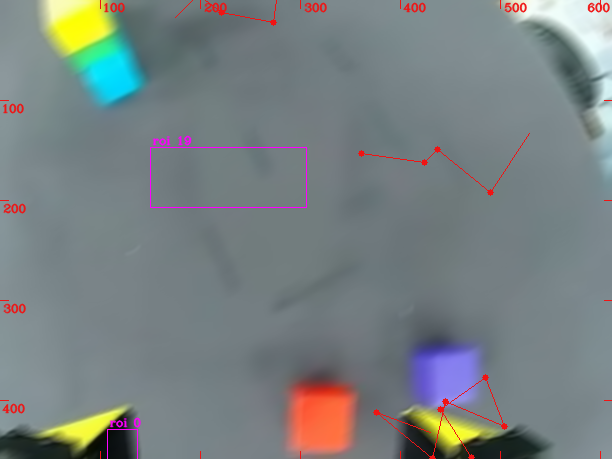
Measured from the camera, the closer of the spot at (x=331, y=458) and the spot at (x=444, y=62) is the spot at (x=331, y=458).
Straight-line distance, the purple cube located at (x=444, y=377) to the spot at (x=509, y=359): 3.0 inches.
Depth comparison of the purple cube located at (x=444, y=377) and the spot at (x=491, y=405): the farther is the spot at (x=491, y=405).
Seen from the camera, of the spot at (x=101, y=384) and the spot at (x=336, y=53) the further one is the spot at (x=336, y=53).
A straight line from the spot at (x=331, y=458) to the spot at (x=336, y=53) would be 10.5 inches long.
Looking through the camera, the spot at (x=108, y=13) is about 6.3 inches away.
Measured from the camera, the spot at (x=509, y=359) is 8.4 inches away.
